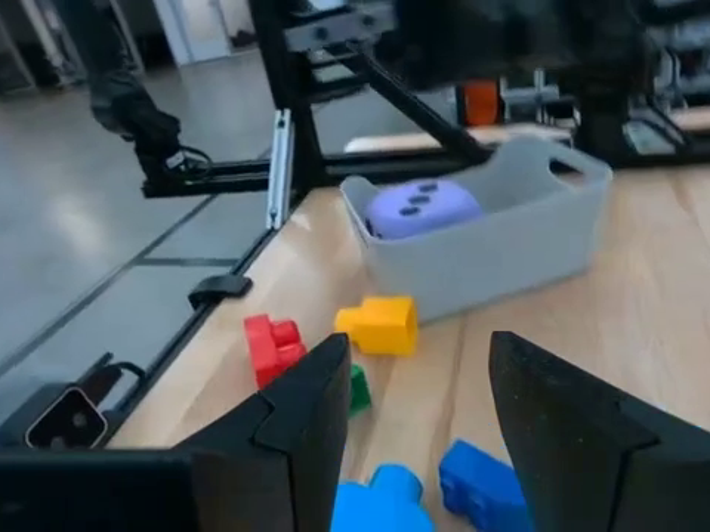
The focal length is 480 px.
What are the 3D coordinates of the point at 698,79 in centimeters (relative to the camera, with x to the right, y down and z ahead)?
(128.7, -70.0, 172.4)

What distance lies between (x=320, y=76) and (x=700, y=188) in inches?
17.11

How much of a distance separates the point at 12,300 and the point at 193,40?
147.86 inches

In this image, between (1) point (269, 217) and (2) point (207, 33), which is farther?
(2) point (207, 33)

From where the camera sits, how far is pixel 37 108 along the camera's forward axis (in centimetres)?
515.5

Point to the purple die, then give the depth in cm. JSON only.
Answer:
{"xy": [414, 209], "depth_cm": 35.9}

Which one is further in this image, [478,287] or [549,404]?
[478,287]

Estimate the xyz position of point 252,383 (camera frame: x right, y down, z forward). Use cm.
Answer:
(-7.5, 8.7, 35.5)

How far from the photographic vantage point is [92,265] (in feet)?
8.09

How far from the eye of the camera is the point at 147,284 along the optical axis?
218.4 cm

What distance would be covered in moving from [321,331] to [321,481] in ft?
1.04

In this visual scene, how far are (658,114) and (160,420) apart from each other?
22.89 inches

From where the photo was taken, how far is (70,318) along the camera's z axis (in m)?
2.06

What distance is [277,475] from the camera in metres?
0.05

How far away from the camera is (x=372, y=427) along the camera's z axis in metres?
0.30

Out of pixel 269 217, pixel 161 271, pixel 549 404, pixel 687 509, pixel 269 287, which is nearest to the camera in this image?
pixel 687 509

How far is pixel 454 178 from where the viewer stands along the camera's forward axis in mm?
474

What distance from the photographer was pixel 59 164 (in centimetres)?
417.4
